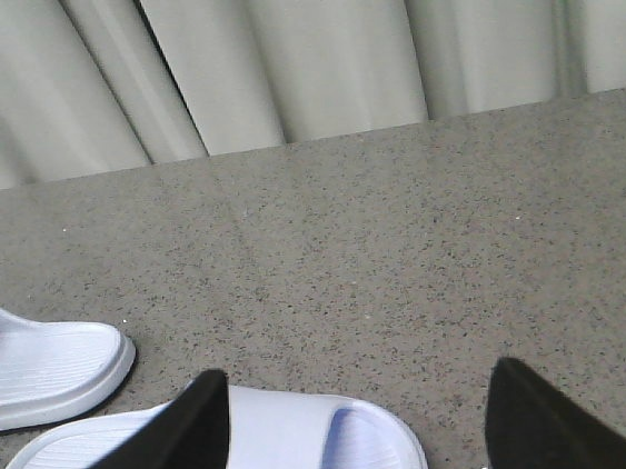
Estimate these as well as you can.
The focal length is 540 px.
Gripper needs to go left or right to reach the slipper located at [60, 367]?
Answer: left
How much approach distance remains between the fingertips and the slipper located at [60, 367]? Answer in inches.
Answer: 9.0
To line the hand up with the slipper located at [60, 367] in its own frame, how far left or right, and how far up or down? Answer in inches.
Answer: 8.0 to the left, 5.2 down
